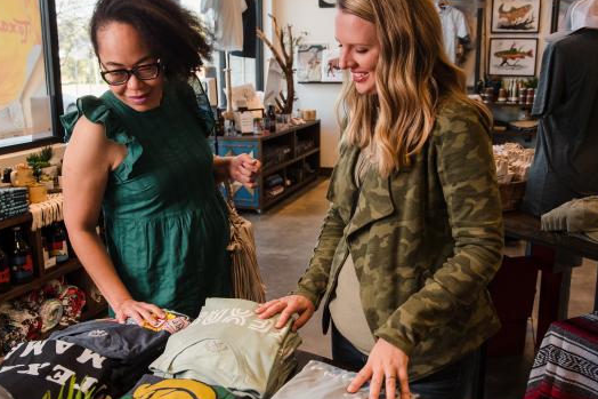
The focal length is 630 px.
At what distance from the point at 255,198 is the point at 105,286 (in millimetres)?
5193

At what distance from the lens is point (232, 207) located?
2183 mm

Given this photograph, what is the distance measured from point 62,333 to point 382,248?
0.70 m

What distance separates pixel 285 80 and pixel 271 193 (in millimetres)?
2385

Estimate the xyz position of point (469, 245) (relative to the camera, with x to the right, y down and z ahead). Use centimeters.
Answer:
(34, 9, 124)

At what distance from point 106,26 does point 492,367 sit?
268 cm

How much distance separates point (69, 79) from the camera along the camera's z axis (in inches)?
186

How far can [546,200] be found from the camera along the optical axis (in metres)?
2.71

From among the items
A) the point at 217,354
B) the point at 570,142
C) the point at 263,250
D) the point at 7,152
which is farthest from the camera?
the point at 263,250

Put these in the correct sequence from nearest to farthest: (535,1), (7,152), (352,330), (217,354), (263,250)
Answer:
(217,354) < (352,330) < (7,152) < (263,250) < (535,1)

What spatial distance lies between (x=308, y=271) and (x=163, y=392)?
549 millimetres

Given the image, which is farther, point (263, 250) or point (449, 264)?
point (263, 250)

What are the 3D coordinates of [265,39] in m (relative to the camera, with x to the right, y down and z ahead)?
(-0.41, -1.93, 7.65)

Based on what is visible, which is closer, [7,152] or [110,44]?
[110,44]

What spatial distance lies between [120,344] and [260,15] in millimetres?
8269

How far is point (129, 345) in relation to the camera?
1244 mm

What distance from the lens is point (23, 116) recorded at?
4236 mm

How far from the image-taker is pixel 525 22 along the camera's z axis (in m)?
8.27

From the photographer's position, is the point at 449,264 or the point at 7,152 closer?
the point at 449,264

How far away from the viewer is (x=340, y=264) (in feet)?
4.78

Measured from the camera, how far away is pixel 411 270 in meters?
1.33

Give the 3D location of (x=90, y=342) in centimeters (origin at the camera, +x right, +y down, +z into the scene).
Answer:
(-41, 28, 123)

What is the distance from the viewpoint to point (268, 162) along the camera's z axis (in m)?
7.07
